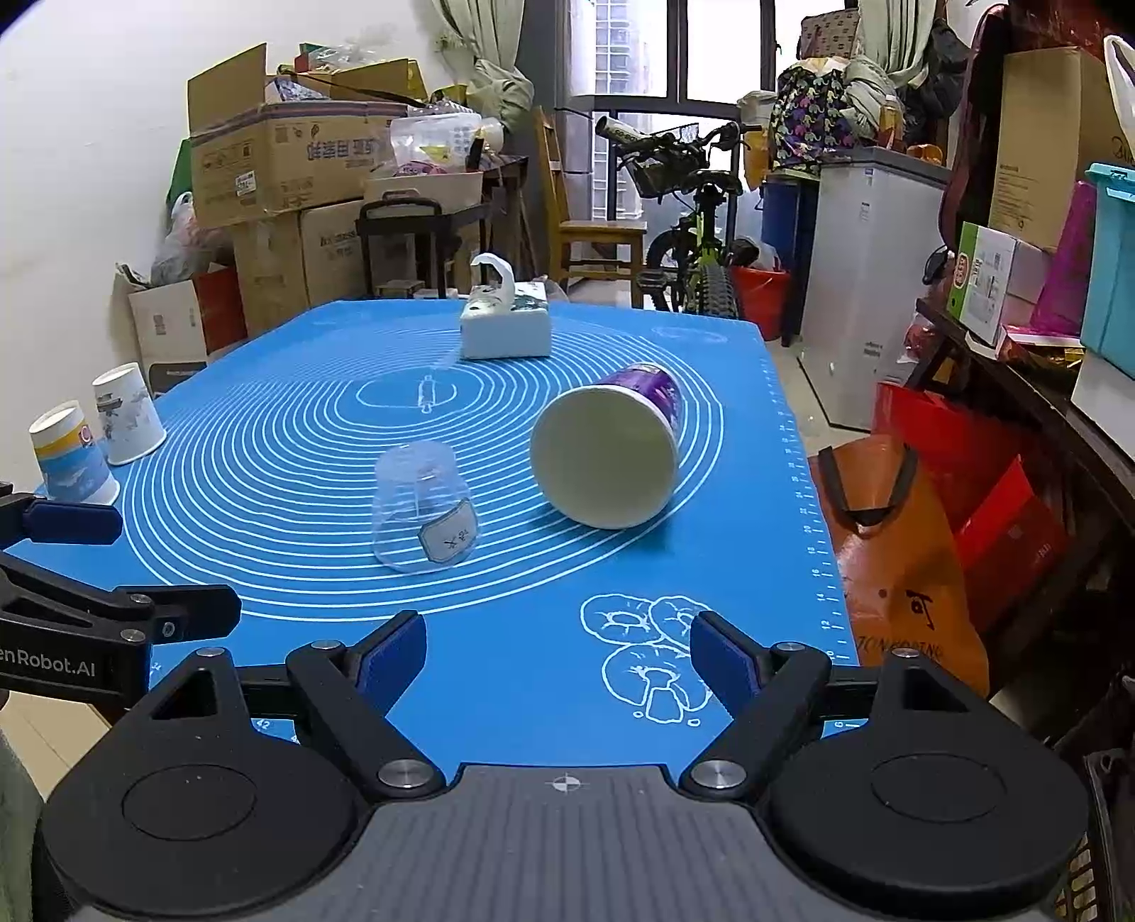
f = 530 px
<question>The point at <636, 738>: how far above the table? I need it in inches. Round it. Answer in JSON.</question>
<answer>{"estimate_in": 0}</answer>
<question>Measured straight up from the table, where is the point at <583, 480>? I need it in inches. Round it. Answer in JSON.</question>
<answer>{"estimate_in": 1}</answer>
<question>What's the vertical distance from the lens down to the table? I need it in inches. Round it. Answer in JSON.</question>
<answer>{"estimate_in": 7}</answer>
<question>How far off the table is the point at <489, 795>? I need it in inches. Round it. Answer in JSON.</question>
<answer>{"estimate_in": 5}</answer>
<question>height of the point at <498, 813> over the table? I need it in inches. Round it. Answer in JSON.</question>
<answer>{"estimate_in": 5}</answer>
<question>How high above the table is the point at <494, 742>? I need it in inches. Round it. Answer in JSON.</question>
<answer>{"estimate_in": 0}</answer>
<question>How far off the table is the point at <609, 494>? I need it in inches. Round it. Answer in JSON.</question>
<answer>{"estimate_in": 1}</answer>
